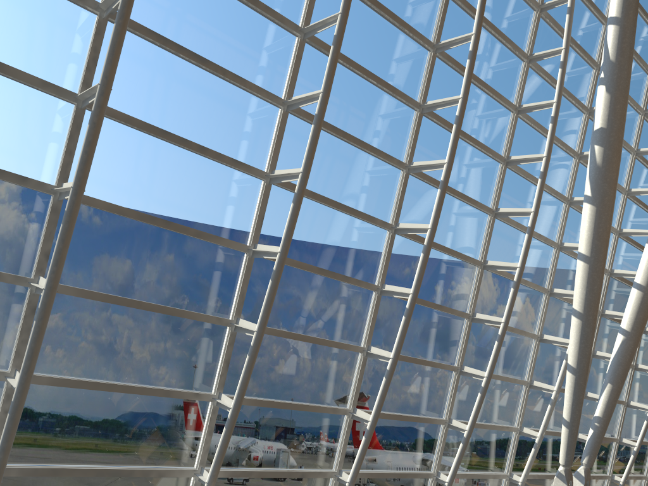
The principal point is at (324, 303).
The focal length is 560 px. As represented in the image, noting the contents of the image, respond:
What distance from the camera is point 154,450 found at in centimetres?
773

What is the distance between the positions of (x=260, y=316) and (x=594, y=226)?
724cm

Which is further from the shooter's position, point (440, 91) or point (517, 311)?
point (517, 311)

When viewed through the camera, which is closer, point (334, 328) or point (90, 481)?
point (90, 481)

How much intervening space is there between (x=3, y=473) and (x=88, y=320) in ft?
6.39

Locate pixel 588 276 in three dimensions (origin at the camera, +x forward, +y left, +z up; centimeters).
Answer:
(1108, -525, 53)

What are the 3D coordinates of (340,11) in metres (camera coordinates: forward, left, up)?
(7.57, -0.23, 3.97)

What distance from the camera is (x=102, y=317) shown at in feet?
23.3

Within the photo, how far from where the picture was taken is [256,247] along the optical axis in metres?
8.16

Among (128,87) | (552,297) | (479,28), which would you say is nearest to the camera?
(128,87)

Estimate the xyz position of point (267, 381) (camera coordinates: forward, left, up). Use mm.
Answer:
(8745, 888, -1228)

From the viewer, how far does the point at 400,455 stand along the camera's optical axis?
10829mm

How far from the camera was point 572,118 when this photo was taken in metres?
13.1

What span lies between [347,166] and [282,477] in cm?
520

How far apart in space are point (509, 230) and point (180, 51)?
7838 mm

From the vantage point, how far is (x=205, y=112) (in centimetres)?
762

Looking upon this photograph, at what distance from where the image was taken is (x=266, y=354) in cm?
867

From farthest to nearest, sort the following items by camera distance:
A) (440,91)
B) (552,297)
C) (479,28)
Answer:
1. (552,297)
2. (440,91)
3. (479,28)

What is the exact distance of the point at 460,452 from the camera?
11062 millimetres

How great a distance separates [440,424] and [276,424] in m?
4.09

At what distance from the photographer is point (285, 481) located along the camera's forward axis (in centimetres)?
919

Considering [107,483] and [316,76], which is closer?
[107,483]

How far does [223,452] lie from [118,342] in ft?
6.83
